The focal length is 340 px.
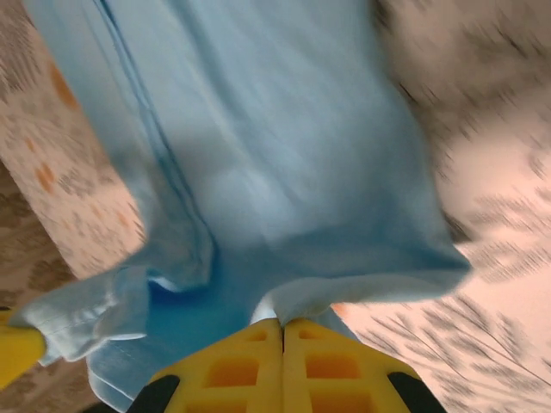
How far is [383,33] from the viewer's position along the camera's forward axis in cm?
11.7

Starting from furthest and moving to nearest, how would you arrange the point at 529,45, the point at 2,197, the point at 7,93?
the point at 2,197 > the point at 7,93 > the point at 529,45

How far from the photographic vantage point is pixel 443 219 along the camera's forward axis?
0.442 feet

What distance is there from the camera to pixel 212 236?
23.3 centimetres

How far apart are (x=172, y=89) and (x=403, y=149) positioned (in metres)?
0.137

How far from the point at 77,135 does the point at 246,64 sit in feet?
0.765

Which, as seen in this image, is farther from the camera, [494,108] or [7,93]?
[7,93]

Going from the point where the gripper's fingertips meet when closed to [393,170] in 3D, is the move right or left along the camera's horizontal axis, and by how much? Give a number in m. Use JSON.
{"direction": "right", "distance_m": 0.046}

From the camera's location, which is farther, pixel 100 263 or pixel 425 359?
pixel 100 263

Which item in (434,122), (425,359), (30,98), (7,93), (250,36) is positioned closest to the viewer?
(434,122)

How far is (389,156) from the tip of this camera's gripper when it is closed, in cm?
8.2

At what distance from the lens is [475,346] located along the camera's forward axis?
0.153 m

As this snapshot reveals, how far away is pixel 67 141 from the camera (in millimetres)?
332

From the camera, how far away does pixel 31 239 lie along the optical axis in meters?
0.618

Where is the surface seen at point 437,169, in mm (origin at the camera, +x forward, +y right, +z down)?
(128, 61, -14)

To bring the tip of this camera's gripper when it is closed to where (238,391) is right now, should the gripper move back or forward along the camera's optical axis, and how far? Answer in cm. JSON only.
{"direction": "back", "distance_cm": 3.5}

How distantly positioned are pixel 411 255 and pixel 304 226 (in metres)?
0.056

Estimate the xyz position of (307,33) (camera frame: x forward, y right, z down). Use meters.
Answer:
(0.132, 0.012, -0.068)

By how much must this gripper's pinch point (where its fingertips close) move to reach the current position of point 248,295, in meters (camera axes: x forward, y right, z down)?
(0.121, -0.020, 0.021)

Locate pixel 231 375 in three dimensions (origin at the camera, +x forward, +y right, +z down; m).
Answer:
(0.072, -0.010, 0.036)

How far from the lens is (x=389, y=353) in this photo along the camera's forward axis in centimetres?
19.0

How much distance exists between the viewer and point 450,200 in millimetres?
130

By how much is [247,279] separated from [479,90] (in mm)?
162

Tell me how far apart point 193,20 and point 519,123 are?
146 mm

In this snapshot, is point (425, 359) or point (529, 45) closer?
point (529, 45)

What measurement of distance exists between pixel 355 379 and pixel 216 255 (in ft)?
0.583

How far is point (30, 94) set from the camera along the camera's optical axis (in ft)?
1.101
